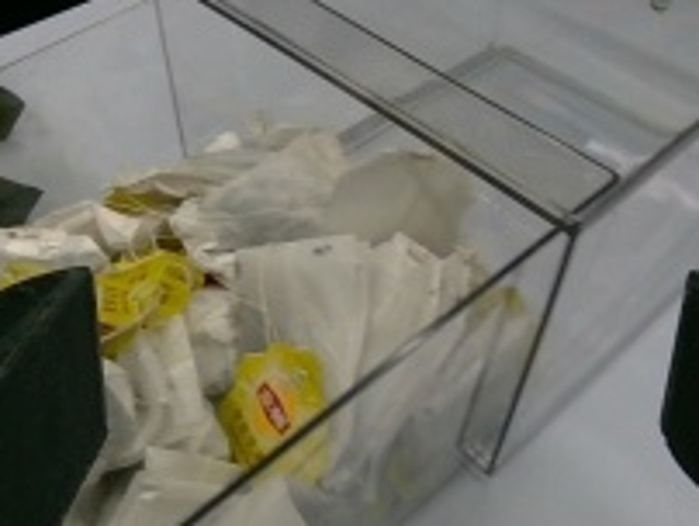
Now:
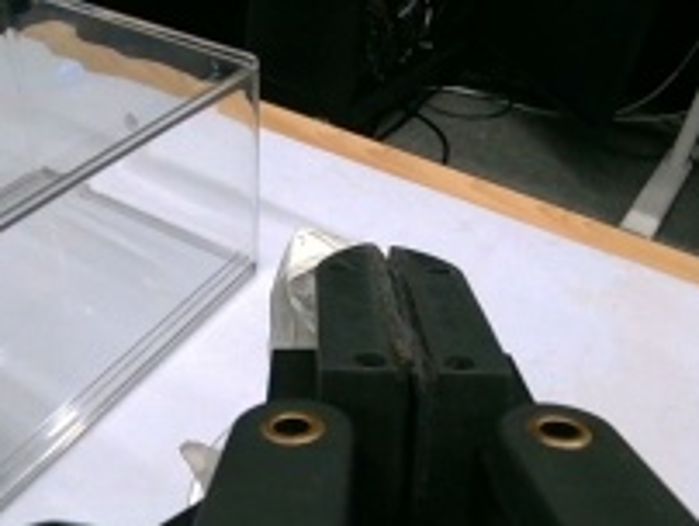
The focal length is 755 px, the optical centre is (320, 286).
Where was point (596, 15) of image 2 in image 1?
out of view
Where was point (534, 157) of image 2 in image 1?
out of view
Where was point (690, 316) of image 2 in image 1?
out of view
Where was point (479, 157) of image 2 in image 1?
out of view
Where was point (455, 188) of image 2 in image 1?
out of view
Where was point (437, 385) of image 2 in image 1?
on the gripper
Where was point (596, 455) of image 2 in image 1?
on the gripper
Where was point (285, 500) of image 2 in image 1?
on the gripper
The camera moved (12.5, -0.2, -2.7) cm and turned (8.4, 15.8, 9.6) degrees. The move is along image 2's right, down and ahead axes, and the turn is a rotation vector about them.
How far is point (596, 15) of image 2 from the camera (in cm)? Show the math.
Same point in image 1: out of view, so can't triangulate
Estimated depth ≈ 159.6 cm
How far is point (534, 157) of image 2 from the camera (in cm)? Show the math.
Same point in image 1: out of view, so can't triangulate
Estimated depth ≈ 181.4 cm
